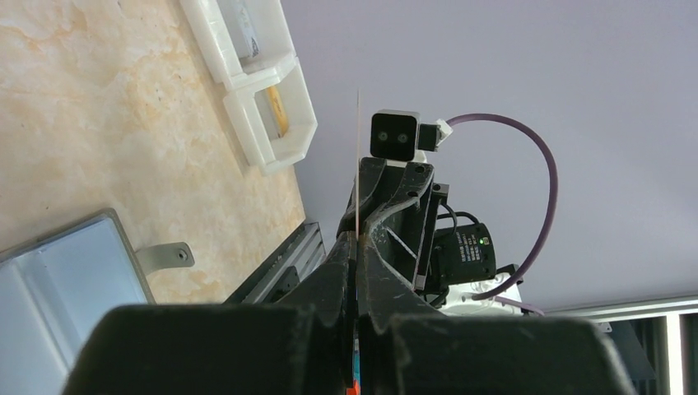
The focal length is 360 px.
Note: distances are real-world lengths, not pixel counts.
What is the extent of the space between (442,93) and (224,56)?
1.431 feet

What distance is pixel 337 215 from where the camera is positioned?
2.633 feet

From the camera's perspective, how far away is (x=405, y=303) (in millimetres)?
80

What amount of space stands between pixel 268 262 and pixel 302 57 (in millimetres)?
428

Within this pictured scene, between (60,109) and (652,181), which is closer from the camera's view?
(60,109)

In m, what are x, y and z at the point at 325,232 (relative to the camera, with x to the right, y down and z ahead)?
(-0.067, 0.080, 0.820)

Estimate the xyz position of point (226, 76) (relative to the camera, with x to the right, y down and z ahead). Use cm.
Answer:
(-15.4, -14.6, 42.5)

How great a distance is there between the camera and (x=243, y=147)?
1.624 ft

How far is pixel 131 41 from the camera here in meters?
0.319

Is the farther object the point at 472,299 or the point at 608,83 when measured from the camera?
the point at 608,83

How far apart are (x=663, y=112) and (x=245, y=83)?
2.380ft

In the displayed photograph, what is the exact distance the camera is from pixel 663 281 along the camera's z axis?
0.725 m

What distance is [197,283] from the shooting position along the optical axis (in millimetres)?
351

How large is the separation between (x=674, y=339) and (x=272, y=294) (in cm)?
307.1

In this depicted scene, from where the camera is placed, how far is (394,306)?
0.076 meters

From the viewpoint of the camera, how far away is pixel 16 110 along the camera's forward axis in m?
0.213

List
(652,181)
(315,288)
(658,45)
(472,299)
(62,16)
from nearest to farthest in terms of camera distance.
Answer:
(315,288) → (62,16) → (472,299) → (658,45) → (652,181)

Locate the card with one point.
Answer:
[358, 157]
